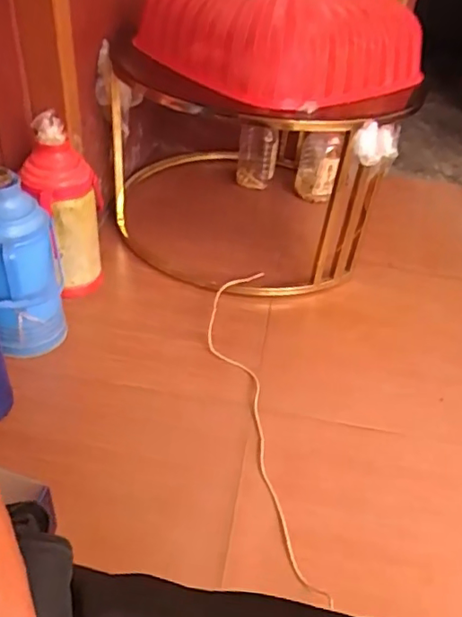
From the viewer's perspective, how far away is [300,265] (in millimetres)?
1507

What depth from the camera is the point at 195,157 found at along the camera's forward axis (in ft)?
6.075

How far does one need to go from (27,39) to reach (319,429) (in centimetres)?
92.1

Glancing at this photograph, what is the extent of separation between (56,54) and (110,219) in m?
0.473

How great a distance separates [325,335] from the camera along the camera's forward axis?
129.0 cm

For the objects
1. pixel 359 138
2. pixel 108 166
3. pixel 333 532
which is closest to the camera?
pixel 333 532

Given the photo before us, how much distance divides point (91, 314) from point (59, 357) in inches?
5.74

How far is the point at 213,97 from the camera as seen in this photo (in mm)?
1118

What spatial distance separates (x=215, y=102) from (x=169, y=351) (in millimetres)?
515

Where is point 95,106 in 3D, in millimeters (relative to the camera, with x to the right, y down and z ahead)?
(-310, -463, 1295)

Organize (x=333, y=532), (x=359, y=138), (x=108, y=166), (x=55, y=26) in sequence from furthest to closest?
1. (x=108, y=166)
2. (x=359, y=138)
3. (x=55, y=26)
4. (x=333, y=532)

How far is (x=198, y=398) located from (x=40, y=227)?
440mm

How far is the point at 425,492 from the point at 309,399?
0.283 metres

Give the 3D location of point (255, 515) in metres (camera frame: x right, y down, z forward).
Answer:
(0.040, 0.342, 0.931)

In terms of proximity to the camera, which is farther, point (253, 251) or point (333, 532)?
point (253, 251)

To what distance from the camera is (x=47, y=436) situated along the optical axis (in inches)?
39.36

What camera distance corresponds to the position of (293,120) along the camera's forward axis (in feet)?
3.538

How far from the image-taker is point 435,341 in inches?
50.70

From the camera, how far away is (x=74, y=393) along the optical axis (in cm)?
108.4

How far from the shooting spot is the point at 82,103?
1.291 meters

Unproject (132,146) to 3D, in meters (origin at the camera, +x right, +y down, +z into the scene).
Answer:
(-0.278, -0.455, 1.592)

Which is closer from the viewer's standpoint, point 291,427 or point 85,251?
point 291,427

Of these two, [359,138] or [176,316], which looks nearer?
[359,138]
